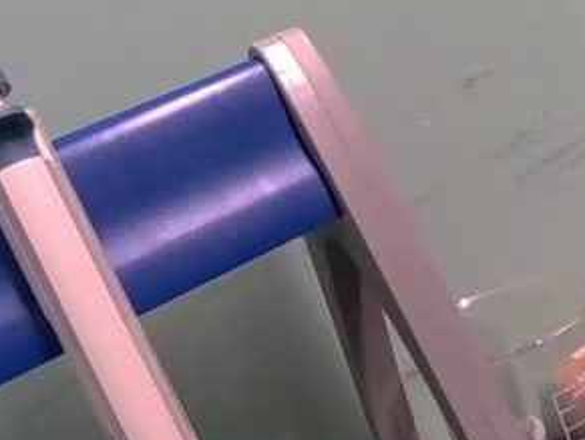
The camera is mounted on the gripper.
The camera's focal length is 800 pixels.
### How far off is the spot at pixel [167, 330] from whoever took this picture? Use inches.
Around 16.6in

### What depth would a depth sensor at the camera report for the spot at pixel [95, 390]? Use inches.
Around 9.9in

### What is the true 3D distance from the spot at pixel [95, 390] to the spot at pixel [457, 13]? Use inches.
Around 12.2in

### checking depth order, the spot at pixel [457, 13] or the spot at pixel [61, 35] nearer the camera?
The spot at pixel [61, 35]

### depth from camera for the spot at pixel [348, 195]
Use inches.
Around 11.2in

### Check: the spot at pixel [469, 117] nearer than 42in to camera? Reply YES or NO.
YES

### How much distance separates the camera from the spot at pixel [419, 402]? Use inches.
Around 18.5in

### What is the direct line distance between the spot at pixel [469, 117] and the spot at pixel [167, 330]? Use inches.
Around 8.3in

